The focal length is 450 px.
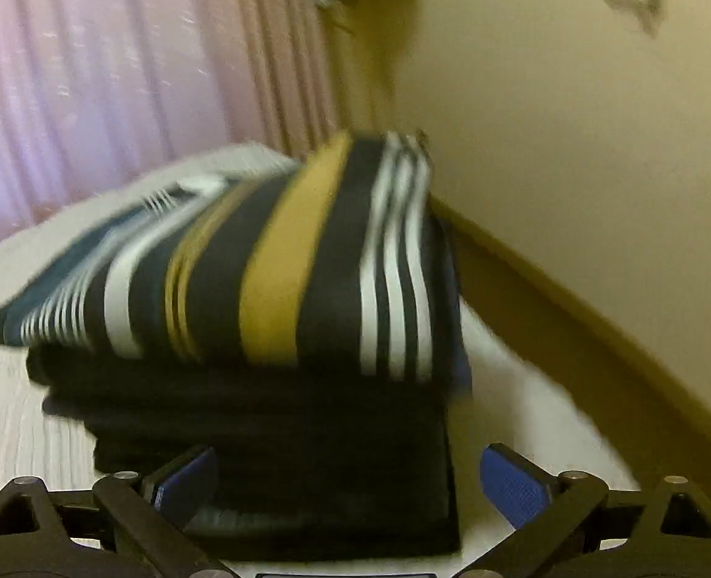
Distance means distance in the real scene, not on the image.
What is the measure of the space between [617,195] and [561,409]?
2.900 ft

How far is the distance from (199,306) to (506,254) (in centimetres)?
156.8

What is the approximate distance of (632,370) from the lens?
120.6 cm

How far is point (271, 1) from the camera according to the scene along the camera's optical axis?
155.1cm

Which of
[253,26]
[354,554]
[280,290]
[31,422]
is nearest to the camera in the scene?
[280,290]

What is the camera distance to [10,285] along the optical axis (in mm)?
914

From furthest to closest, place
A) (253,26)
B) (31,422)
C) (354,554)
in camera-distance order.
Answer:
(253,26) → (31,422) → (354,554)

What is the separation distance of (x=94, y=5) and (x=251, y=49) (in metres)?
0.675

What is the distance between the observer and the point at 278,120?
1.851 metres

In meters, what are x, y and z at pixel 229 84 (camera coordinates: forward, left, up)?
(1.693, 0.501, 0.844)

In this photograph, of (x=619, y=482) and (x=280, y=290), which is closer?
(x=280, y=290)

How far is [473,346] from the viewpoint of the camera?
59.4 centimetres

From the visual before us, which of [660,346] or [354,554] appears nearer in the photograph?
[354,554]

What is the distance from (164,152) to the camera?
174.0 cm

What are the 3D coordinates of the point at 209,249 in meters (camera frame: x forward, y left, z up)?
(0.277, 0.091, 0.026)

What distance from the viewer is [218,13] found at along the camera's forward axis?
4.969 ft

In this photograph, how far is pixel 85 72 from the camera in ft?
4.681

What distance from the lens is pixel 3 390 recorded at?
0.616m

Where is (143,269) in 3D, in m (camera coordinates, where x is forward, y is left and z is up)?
(0.274, 0.135, 0.015)

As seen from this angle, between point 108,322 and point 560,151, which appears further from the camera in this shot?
point 560,151

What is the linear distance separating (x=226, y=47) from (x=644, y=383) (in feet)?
6.219

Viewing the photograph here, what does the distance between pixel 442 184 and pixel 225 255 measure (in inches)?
69.34

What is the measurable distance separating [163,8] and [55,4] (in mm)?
443
